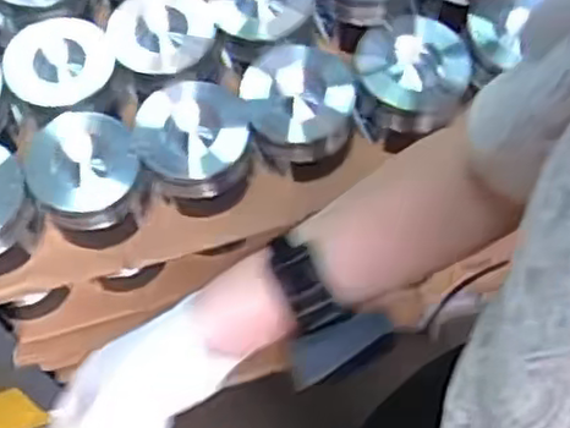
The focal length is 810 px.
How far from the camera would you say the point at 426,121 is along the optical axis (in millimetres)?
843

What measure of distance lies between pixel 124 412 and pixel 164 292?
0.415 meters

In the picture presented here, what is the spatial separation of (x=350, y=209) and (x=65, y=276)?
1.476ft

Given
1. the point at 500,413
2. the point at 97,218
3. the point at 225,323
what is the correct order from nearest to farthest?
1. the point at 500,413
2. the point at 225,323
3. the point at 97,218

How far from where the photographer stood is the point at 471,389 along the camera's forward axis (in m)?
0.484

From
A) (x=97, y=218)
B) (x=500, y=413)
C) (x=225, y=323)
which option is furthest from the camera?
(x=97, y=218)

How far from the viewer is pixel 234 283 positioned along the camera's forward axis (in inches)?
20.41

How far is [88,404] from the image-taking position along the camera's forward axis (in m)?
0.555

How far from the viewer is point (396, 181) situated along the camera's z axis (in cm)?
51.5

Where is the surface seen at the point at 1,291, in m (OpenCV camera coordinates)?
(-0.301, 0.083, 0.849)

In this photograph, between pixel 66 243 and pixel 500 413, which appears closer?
pixel 500 413

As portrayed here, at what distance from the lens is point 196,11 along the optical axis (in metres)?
0.915

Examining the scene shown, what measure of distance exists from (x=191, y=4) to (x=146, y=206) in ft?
0.767

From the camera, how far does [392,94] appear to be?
2.744 ft

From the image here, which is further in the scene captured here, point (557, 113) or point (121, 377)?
point (121, 377)

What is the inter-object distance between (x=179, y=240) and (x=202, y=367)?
0.339 m

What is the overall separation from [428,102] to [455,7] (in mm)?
173

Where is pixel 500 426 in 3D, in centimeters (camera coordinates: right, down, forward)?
(9.3, 9.1, 35.2)

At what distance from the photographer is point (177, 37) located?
34.69 inches

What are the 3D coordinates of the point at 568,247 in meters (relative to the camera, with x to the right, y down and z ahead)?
(0.112, 0.013, 0.326)

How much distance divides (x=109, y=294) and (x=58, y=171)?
0.205m

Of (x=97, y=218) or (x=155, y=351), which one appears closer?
(x=155, y=351)

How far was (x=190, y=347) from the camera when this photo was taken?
1.818 ft
